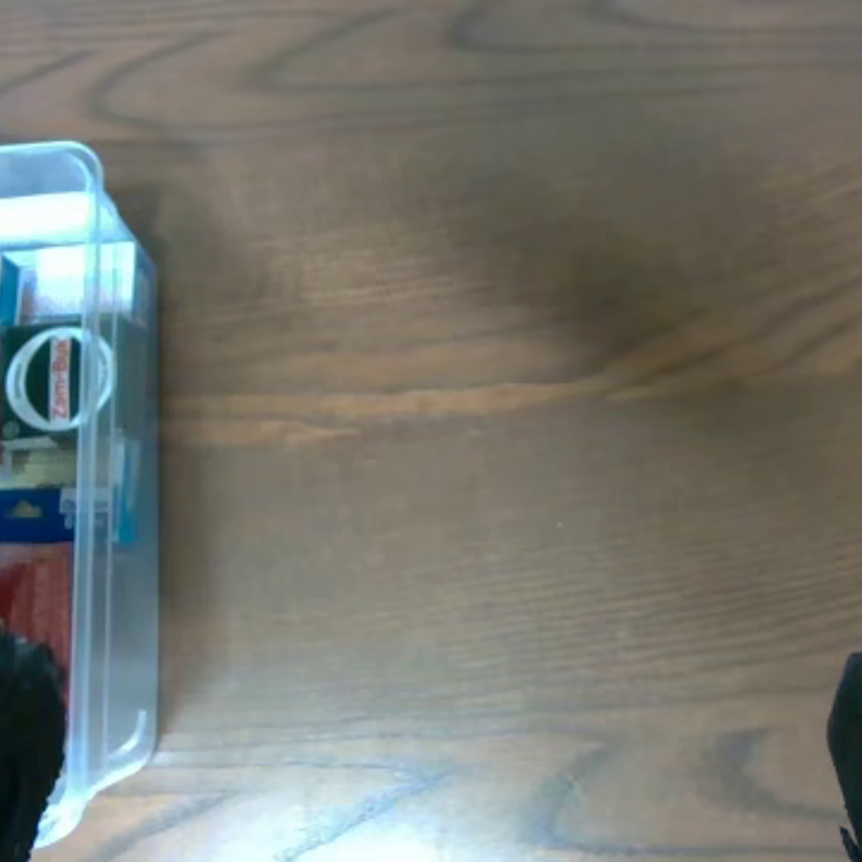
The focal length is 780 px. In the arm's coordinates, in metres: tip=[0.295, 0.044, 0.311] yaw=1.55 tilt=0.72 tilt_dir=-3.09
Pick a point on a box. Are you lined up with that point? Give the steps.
Box: pixel (3, 202)
Spot straight below the gripper: (484, 674)
Gap right in the picture: about -0.257 m
Gap up in the picture: about 0.241 m
Picture right, in the arm's axes = (cos(yaw), sin(yaw)) = (cos(1.55), sin(1.55)) = (0.021, 1.000)
Picture up, in the arm's axes = (-sin(yaw), cos(yaw)) = (-1.000, 0.021)
Move = gap right * picture right + gap up * picture up = -0.257 * (0.021, 1.000) + 0.241 * (-1.000, 0.021) = (-0.246, -0.252) m
New position = tip + move = (0.295, 0.044) + (-0.246, -0.252) = (0.049, -0.208) m
Length of the move = sqrt((-0.246)^2 + (-0.252)^2) = 0.352 m
Lined up (within 0.02 m)? 0.352 >= 0.02, so no
